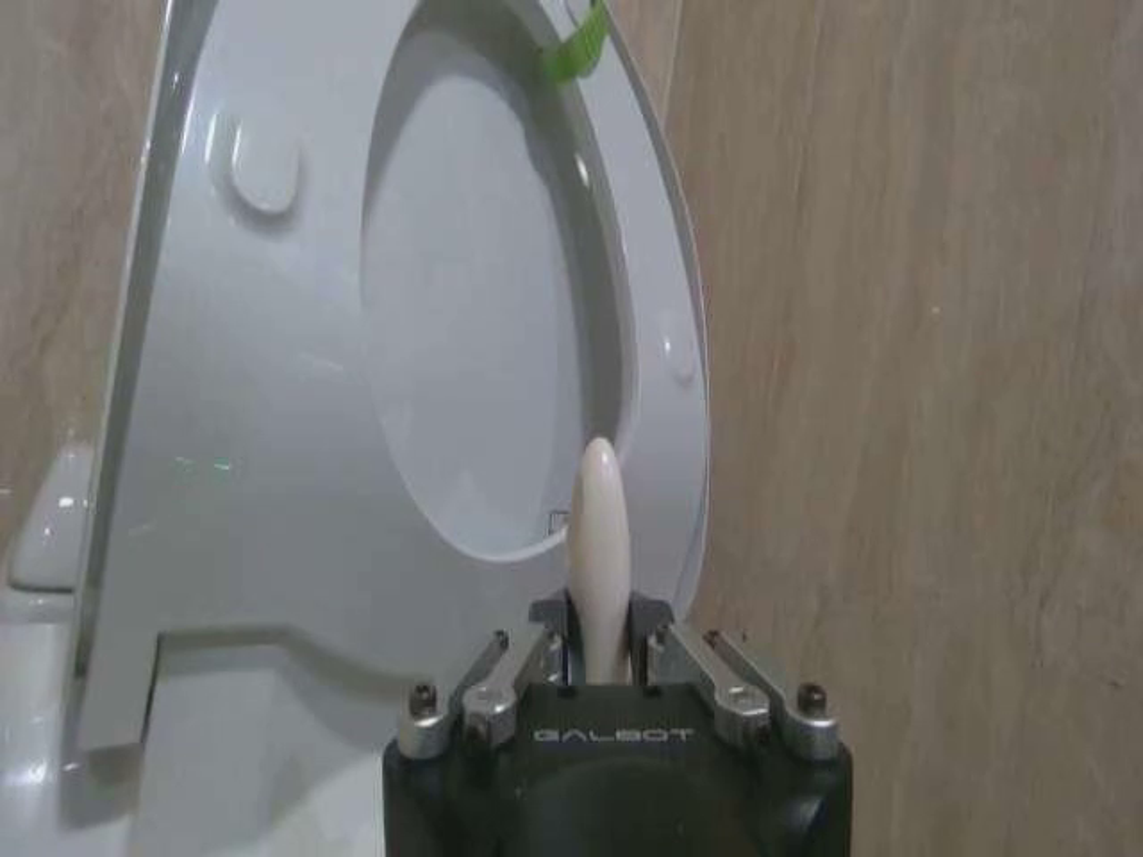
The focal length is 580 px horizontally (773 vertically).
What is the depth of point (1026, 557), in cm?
54.1
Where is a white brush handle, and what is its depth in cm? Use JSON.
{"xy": [597, 527], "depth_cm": 18.1}
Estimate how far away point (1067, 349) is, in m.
0.541
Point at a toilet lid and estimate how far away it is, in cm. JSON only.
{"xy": [411, 277], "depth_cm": 38.3}
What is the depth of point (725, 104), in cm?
88.2
